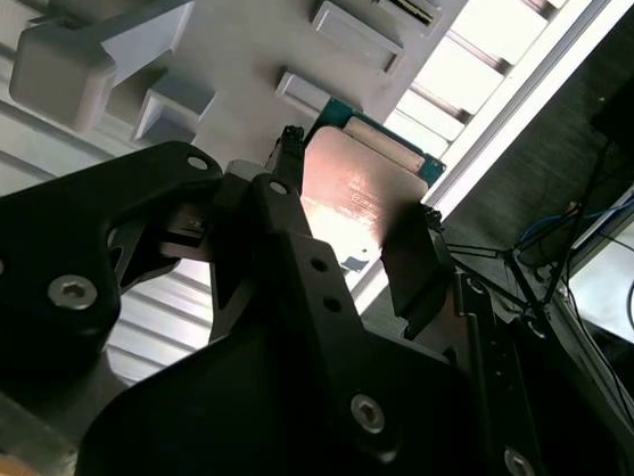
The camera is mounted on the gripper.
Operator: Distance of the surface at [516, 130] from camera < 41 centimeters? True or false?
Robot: True
